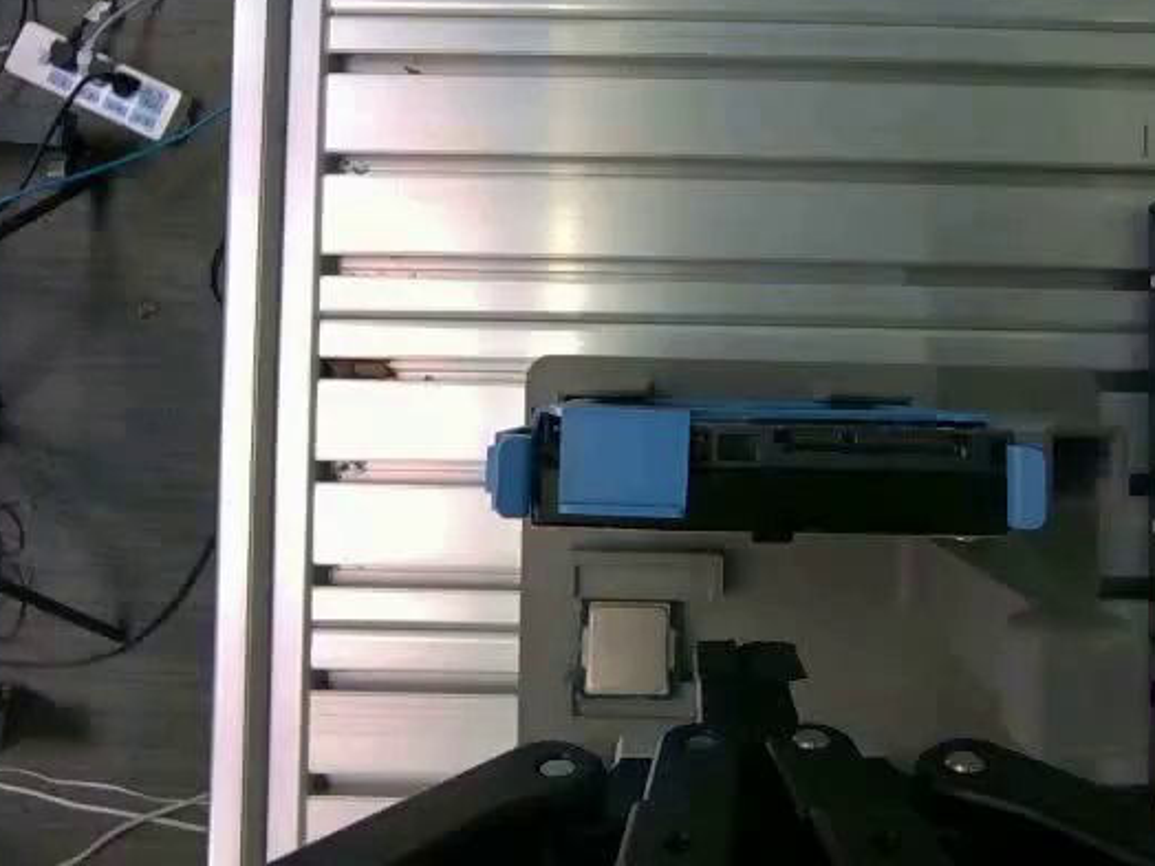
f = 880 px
Input: I'm curious how wide the processor chip is.
Output: ~0.035 m
Input: Between the disk and the grey holder, which is at greater depth?
Output: the grey holder
Input: From this vantage point, how far off is the processor chip?
Output: ~0.318 m
